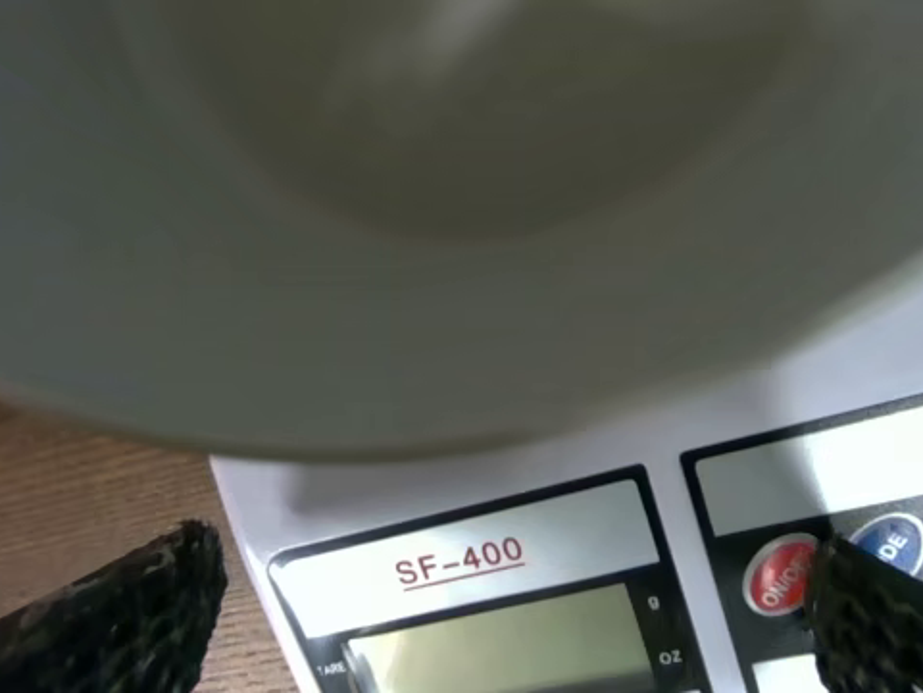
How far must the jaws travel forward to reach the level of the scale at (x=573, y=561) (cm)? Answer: 0.6 cm
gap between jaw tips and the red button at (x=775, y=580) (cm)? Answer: 4.1 cm
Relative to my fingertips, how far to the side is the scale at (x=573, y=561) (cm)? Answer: right 0.9 cm
